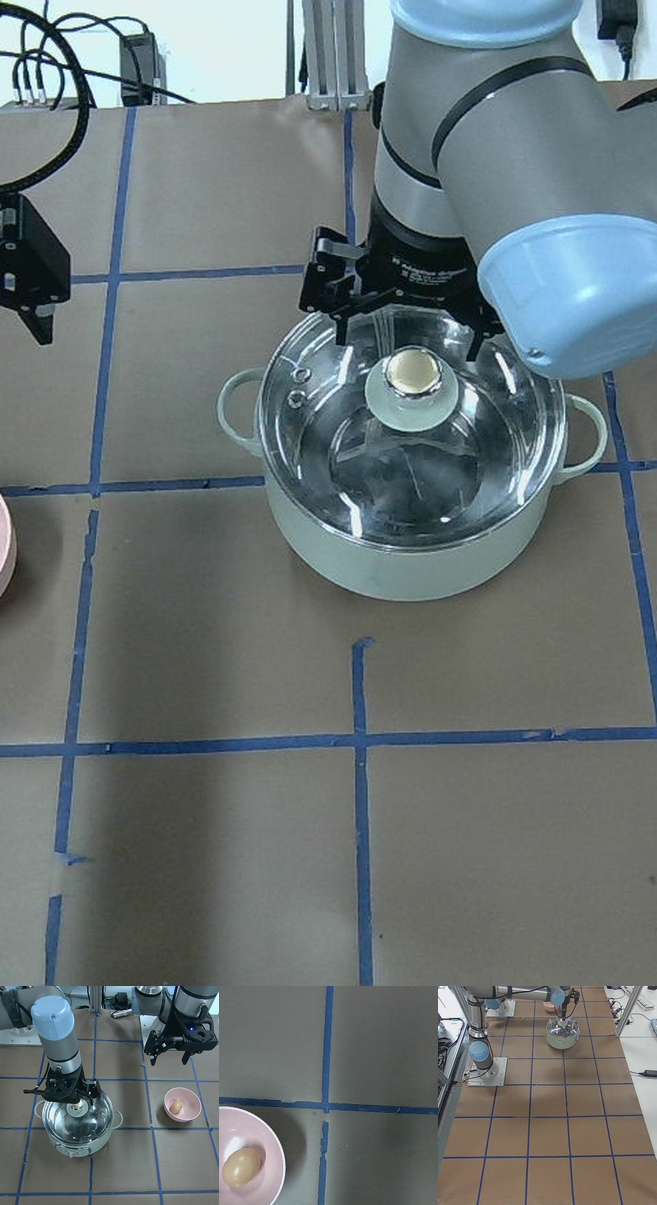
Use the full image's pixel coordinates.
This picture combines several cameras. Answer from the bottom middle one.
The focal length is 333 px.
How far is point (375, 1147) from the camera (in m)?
0.479
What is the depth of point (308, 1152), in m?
0.479
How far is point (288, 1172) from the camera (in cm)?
48.1
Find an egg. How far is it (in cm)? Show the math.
Location: (241, 1166)
Endpoints: (224, 1181), (261, 1150)
Span in the image = sqrt((261 - 224)^2 + (1181 - 1150)^2) = 48 px
Real span: about 6.4 cm
Depth = focal length * real span / span in the image = 333 * 6.4 / 48 = 44.4 cm
